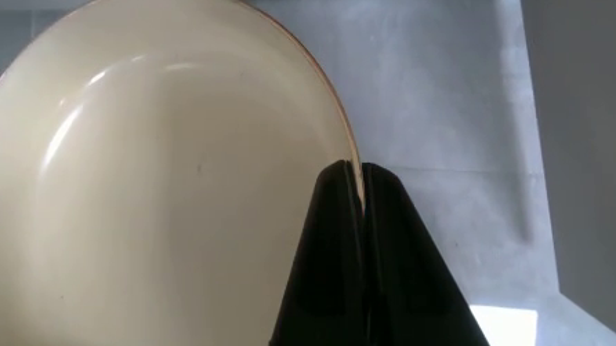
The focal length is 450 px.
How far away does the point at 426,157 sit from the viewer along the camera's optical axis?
71.8cm

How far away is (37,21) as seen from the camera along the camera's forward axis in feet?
2.777

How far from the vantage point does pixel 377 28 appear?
2.419 feet

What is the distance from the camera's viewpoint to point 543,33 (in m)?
0.526

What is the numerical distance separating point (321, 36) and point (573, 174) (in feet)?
1.457

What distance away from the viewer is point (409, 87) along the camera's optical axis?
2.380 ft

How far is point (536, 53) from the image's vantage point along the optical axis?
559 millimetres

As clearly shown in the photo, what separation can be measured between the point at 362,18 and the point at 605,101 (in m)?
0.434

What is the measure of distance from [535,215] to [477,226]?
0.088 m

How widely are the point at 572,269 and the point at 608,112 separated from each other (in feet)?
0.690

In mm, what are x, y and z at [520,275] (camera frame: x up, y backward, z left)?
(-159, -686, -330)

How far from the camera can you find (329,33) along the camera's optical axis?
752 millimetres

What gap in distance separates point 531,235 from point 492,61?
0.278 m

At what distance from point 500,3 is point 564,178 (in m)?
0.331

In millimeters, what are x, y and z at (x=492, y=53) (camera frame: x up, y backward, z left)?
(187, -702, -288)

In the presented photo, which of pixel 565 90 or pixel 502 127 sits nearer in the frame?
pixel 565 90

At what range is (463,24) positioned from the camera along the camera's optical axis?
71.1 cm

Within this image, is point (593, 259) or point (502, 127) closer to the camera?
point (593, 259)

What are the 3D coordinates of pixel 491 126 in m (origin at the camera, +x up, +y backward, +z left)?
(0.073, -0.699, -0.286)

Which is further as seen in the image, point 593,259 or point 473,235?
point 473,235

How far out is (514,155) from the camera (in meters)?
0.691
